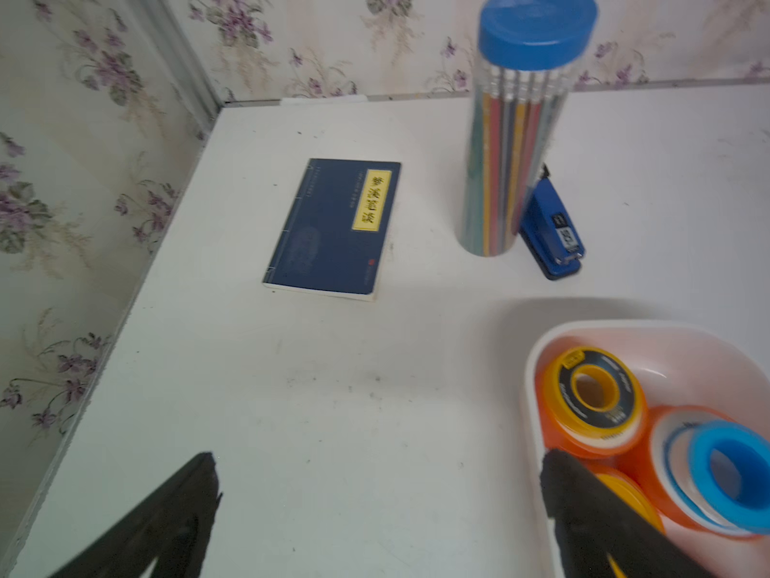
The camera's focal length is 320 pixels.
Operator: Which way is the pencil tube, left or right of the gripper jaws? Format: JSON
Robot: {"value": "right"}
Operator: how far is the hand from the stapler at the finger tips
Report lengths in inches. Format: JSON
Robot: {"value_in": 11.2}
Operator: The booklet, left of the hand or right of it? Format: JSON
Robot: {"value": "left"}
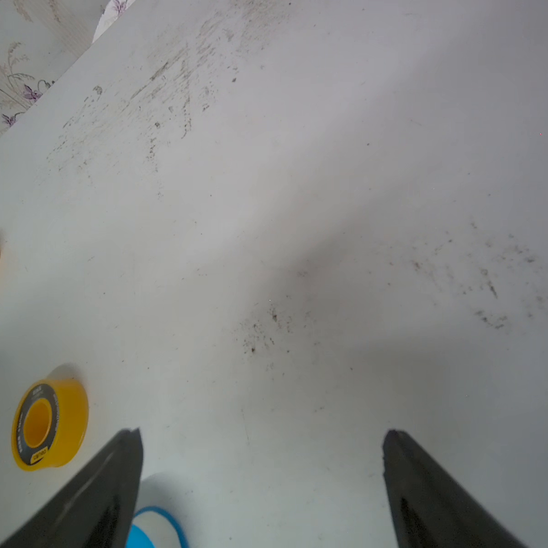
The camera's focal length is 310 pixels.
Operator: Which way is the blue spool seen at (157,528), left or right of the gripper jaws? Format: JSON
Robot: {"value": "left"}
